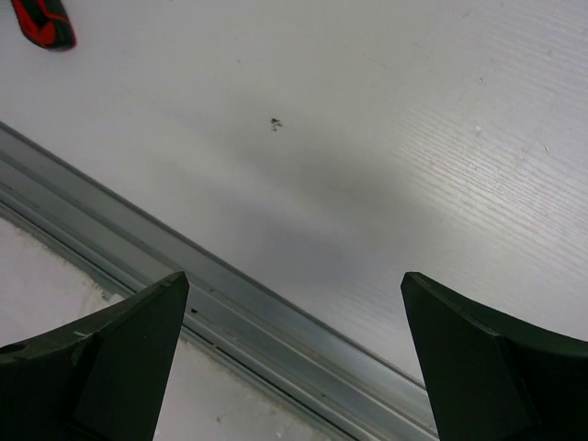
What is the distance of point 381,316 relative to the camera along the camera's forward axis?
0.259 metres

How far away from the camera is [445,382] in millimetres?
108

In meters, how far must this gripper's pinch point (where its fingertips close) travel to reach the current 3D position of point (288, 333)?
0.148

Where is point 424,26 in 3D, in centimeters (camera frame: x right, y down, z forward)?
(8.0, -12.6, 22.9)

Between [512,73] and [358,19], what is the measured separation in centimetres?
10.3

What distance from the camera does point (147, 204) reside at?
30.2cm

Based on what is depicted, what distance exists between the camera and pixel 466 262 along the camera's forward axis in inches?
9.40

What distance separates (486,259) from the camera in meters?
0.235

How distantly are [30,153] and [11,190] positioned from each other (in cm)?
4.5

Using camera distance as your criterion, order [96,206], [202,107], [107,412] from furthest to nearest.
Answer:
[96,206] > [202,107] > [107,412]

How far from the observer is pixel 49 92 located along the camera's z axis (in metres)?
0.315

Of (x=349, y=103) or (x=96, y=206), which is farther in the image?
(x=96, y=206)

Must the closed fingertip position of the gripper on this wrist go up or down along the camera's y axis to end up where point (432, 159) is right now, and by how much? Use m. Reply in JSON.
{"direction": "up", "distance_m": 0.065}

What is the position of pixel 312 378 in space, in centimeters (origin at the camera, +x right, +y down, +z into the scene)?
(1.1, 12.1, 28.0)

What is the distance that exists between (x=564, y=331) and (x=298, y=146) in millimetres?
213

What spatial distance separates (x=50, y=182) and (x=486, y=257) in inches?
14.53

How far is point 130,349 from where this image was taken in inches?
3.89

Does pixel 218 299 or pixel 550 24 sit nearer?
pixel 550 24

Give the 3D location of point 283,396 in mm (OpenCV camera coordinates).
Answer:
(-12, 140, 290)

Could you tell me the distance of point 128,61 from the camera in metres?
0.290

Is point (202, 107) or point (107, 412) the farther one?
point (202, 107)

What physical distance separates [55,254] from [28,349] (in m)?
0.309

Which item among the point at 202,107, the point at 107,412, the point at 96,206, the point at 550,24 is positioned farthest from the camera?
the point at 96,206

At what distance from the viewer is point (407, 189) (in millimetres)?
244

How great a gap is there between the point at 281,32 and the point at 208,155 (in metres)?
0.105

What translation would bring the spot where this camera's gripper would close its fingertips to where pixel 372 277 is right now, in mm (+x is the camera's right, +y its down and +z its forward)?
(55, 15, 109)

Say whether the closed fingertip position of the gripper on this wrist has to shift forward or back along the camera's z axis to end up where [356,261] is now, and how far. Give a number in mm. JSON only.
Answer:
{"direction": "forward", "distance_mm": 111}
